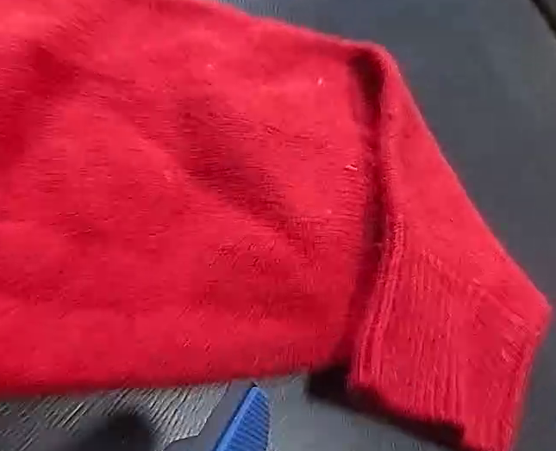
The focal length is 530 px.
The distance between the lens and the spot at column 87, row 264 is 5.9in.
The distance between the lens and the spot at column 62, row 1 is 7.1in.
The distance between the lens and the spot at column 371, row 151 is 9.3in.
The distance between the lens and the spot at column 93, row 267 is 5.9in.
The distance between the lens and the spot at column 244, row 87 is 8.4in.
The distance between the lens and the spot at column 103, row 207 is 6.3in.
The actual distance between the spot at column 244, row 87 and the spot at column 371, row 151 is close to 2.6in.
